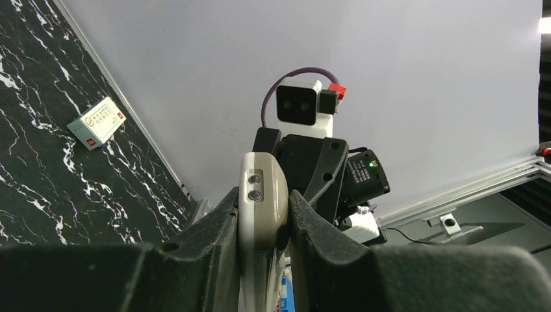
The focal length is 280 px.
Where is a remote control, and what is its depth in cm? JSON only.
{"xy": [263, 195], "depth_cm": 11.4}
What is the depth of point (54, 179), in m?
0.412
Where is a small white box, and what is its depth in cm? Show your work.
Location: (97, 121)
Opposite edges: (88, 111), (108, 138)
Apparent size = √((108 - 88)² + (138 - 111)²) = 34 px
Physical size ≈ 5.7 cm
Depth = focal length × physical size / apparent size = 280 × 5.7 / 34 = 46.9 cm
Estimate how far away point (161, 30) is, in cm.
66.2
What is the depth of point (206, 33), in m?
0.662
